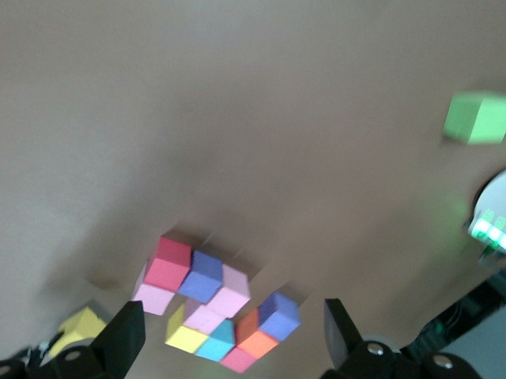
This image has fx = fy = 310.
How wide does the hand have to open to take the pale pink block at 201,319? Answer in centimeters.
I'd say 7.1 cm.
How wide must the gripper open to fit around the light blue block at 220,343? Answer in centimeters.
That'd be about 7.8 cm.
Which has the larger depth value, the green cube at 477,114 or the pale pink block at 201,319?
That's the pale pink block.
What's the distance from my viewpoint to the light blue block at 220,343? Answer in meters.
0.616 m, roughly.
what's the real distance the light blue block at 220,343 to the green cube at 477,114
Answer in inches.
Best guess: 24.0 in.
